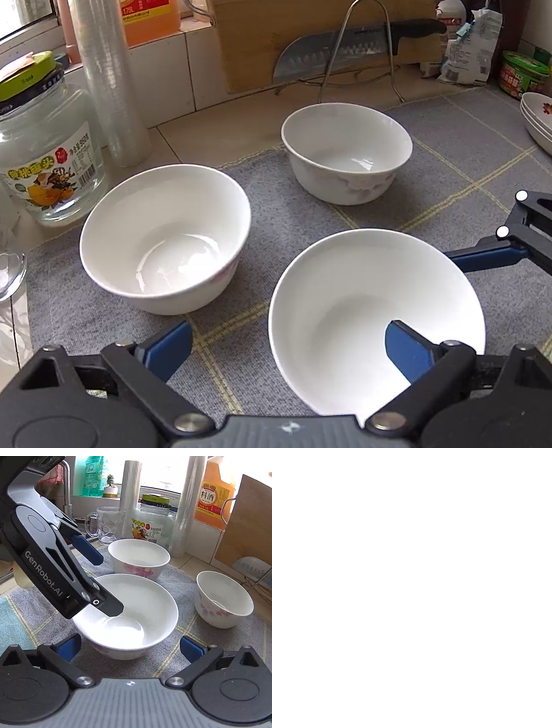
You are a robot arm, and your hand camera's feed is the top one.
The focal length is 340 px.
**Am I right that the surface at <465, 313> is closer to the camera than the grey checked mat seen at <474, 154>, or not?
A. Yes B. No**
A

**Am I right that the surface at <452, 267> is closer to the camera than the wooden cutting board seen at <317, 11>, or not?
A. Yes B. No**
A

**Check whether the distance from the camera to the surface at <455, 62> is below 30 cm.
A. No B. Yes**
A

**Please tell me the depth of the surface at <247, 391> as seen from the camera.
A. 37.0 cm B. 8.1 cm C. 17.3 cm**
C

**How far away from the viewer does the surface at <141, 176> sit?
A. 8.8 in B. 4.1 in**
A

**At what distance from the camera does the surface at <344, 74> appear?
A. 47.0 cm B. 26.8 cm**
A

